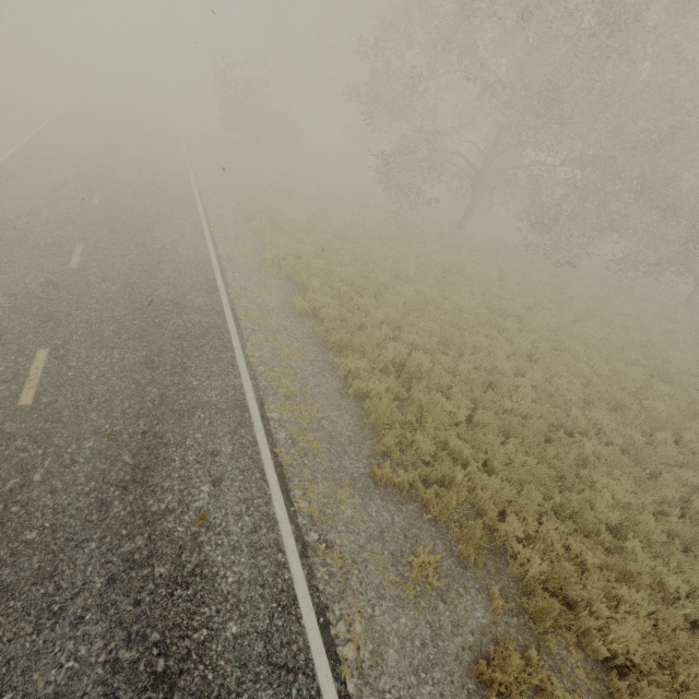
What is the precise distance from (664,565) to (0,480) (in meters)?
11.0

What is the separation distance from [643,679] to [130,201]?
18.7 m

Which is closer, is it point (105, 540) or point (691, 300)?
point (105, 540)

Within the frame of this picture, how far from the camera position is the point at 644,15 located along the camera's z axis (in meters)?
12.7

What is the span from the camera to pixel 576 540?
637 centimetres

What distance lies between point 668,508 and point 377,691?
24.5 ft

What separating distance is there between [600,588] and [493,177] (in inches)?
845

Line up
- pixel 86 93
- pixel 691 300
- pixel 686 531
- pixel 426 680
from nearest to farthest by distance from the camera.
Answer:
1. pixel 426 680
2. pixel 686 531
3. pixel 691 300
4. pixel 86 93

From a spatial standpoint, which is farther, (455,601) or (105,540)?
(455,601)

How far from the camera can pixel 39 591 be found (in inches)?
158

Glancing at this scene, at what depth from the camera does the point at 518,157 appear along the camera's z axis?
2052cm

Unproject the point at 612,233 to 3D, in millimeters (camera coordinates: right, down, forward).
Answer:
(14139, -6261, 18812)

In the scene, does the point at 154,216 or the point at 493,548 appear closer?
the point at 493,548

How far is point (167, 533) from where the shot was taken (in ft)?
15.8

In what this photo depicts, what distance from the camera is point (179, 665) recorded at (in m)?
3.83

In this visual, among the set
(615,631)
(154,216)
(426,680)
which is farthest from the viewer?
(154,216)

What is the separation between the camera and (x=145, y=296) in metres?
9.00

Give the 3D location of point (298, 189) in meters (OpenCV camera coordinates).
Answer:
(-3.06, -9.63, 21.03)

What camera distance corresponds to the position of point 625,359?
41.4 feet

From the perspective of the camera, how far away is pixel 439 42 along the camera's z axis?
1438cm

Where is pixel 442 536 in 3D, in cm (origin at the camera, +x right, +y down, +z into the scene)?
(159, 319, 595)
